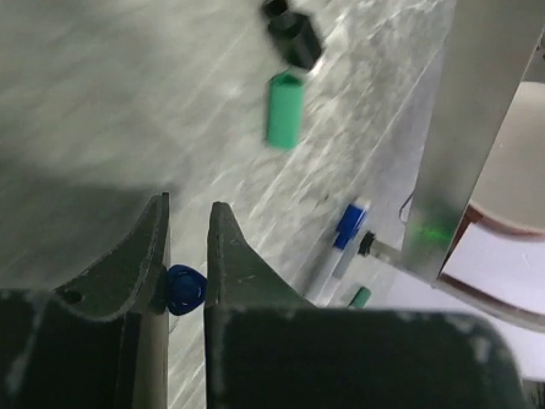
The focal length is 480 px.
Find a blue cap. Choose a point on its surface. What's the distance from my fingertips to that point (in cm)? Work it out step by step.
Where the fingertips would meet: pixel (197, 210), depth ≈ 14.9 cm
Blue cap: pixel (184, 288), depth ≈ 12.2 cm
Ahead = object depth - fingertip depth = 12.2 - 14.9 = -2.7 cm
Right of the fingertips ≈ -0.2 cm
Down from the fingertips ≈ 1.7 cm
Distance = sqrt(ahead^2 + right^2 + down^2) = sqrt((-2.7)^2 + (-0.2)^2 + 1.7^2) = 3.2 cm
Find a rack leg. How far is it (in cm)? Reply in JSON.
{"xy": [494, 41], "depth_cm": 17.4}
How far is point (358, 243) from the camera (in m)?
0.413
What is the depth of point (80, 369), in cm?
5.1
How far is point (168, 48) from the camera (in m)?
0.133
